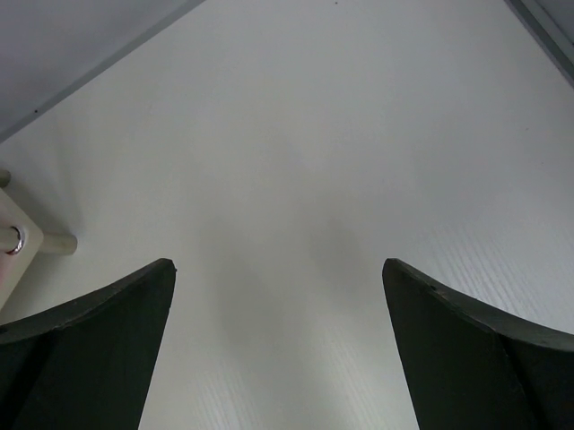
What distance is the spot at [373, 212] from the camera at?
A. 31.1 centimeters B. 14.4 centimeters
A

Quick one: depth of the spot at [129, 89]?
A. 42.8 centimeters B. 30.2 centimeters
A

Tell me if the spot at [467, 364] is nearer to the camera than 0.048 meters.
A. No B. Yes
A

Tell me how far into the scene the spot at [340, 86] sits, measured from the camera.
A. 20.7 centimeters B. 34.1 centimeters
B

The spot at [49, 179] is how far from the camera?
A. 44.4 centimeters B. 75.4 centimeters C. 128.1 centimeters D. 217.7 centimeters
A

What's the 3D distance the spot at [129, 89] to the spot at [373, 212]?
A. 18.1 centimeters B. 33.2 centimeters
B

